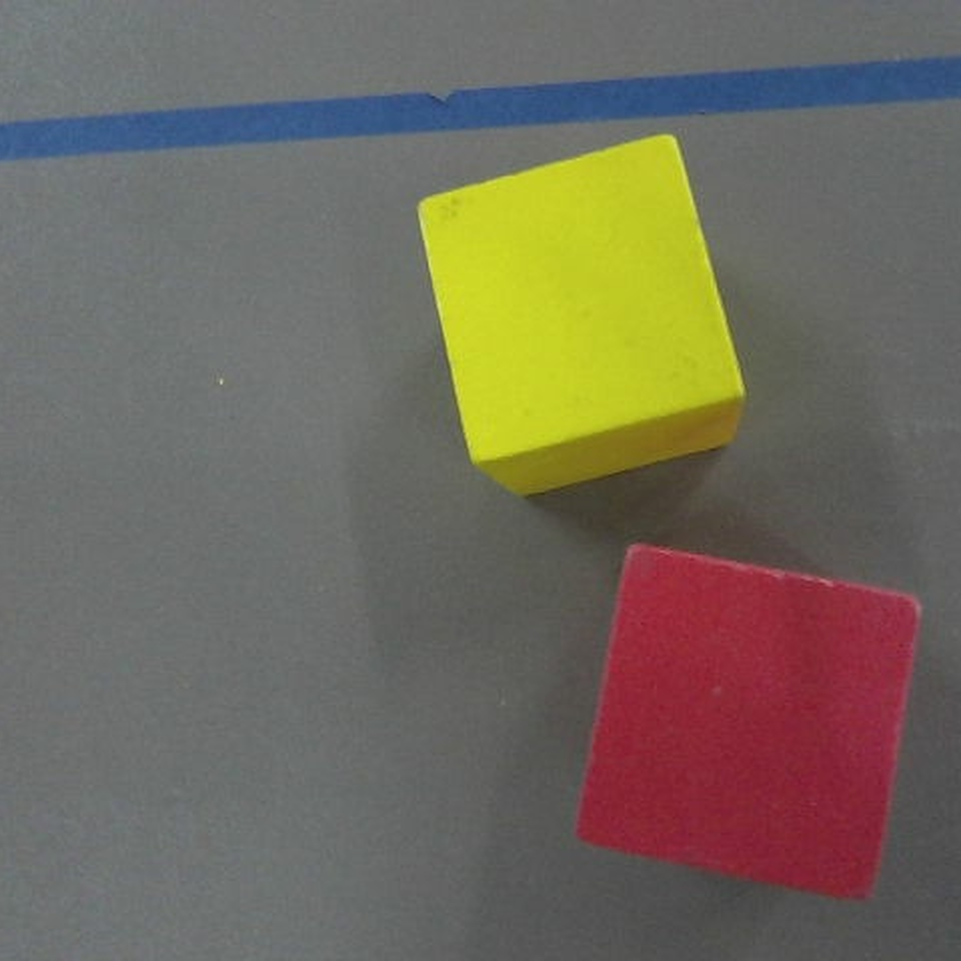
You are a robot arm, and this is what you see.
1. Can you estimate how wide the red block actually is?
0.050 metres.
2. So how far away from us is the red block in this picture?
0.157 metres.
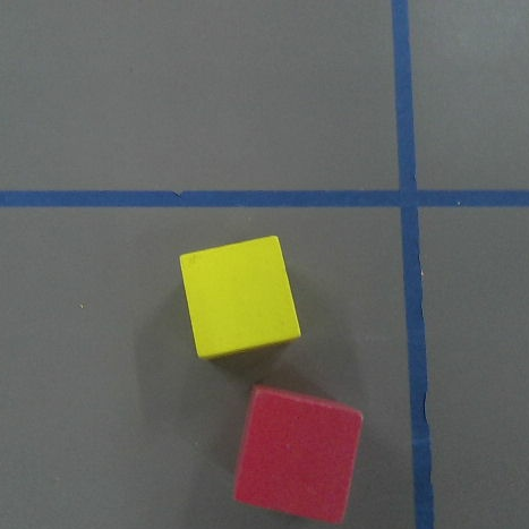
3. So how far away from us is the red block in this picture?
0.240 metres.
